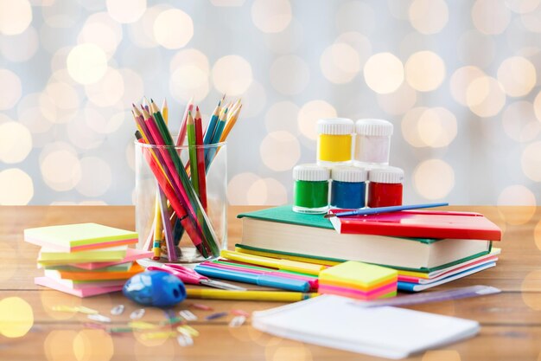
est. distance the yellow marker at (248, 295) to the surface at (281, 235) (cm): 13
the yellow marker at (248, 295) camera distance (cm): 102
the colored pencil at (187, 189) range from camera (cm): 112
